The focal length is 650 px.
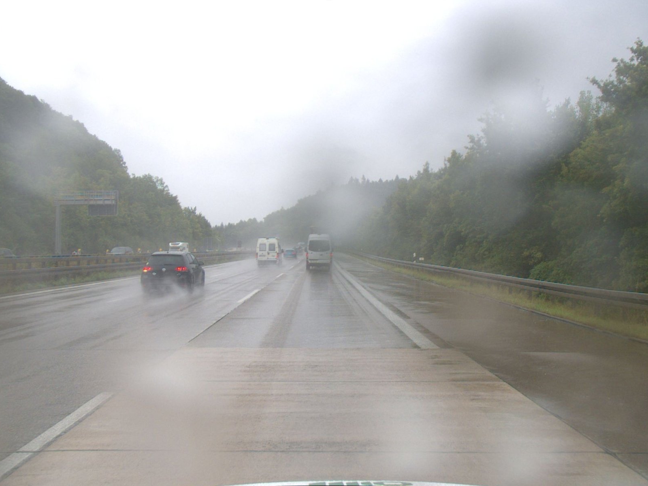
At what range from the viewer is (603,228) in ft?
73.4

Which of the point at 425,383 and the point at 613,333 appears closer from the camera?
the point at 425,383

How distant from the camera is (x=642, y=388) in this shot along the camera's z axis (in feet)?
23.6

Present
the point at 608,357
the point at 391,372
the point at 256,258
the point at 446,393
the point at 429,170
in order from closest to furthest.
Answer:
1. the point at 446,393
2. the point at 391,372
3. the point at 608,357
4. the point at 256,258
5. the point at 429,170

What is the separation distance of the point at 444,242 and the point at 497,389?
43242mm

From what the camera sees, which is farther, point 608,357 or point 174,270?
point 174,270

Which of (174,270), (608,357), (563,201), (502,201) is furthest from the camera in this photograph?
(502,201)

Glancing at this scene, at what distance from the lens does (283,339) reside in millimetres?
10988

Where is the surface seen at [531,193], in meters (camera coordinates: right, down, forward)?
(9.66, -2.20, 30.46)

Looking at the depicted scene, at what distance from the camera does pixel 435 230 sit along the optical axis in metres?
56.4

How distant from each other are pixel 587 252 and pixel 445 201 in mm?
27871

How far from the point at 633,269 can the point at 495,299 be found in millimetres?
4216

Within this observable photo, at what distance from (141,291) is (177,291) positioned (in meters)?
2.64

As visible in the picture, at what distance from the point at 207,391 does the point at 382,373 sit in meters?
2.18

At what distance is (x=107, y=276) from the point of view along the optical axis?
32751 mm

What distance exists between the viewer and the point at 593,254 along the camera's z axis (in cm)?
2316

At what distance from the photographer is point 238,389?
704 cm

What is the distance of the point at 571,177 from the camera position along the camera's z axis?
86.1ft

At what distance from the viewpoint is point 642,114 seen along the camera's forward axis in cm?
1682

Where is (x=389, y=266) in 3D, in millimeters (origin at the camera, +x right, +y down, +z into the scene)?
(5325, 1830, 53274)

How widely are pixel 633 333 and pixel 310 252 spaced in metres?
37.3

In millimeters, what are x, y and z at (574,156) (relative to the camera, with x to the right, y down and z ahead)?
(10223, -3352, 26629)

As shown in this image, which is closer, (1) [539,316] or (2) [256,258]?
(1) [539,316]
